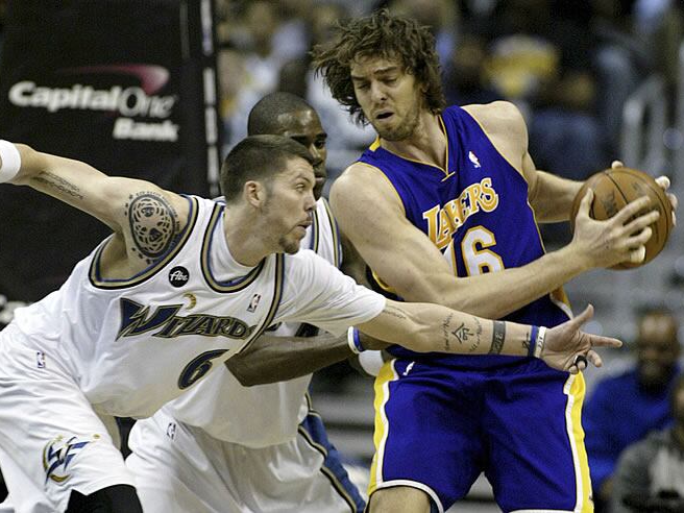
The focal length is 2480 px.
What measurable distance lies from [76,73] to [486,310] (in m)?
3.78

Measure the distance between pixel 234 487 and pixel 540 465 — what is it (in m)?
2.07

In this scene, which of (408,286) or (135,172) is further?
(135,172)

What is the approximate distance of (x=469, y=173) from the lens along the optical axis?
33.6ft

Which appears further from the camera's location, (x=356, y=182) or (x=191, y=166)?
(x=191, y=166)

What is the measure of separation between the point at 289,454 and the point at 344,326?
5.79ft

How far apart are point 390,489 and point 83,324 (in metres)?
1.33

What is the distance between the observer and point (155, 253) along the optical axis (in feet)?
29.9

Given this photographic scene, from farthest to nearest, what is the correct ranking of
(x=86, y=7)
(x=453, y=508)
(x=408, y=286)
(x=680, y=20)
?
(x=680, y=20), (x=453, y=508), (x=86, y=7), (x=408, y=286)

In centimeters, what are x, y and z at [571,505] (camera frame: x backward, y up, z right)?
(-942, -95, 88)

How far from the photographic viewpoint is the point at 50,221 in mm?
12978

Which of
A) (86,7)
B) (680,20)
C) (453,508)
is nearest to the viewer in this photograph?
(86,7)

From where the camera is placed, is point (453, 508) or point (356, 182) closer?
point (356, 182)

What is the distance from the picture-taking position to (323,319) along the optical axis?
988cm

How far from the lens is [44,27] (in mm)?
12697

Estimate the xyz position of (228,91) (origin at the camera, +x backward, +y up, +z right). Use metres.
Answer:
(-21.30, 1.42, -0.97)

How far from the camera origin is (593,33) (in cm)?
2212

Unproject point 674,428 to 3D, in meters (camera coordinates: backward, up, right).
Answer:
(-15.07, -1.04, 2.02)

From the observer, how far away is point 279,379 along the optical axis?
403 inches

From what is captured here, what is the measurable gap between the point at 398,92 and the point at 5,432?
2211 mm

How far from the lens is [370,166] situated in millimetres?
10297

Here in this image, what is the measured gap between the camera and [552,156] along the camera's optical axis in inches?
792

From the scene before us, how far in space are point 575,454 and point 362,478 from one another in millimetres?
3272
